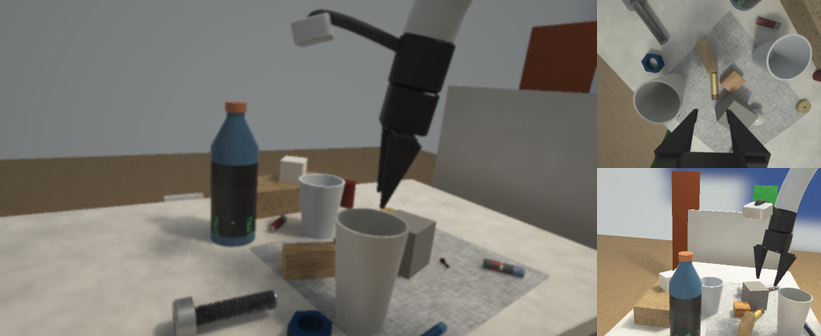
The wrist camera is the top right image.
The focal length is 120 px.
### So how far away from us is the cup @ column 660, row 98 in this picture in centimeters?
24.4 cm

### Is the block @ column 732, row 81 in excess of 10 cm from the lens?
Yes

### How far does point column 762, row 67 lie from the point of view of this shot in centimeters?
22.2 cm

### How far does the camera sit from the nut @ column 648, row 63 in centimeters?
26.5 cm

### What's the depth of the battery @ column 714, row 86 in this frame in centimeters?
27.6 cm

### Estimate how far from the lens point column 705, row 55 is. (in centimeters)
23.7 cm

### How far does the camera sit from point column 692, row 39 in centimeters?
26.6 cm

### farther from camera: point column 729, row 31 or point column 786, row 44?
Point column 729, row 31

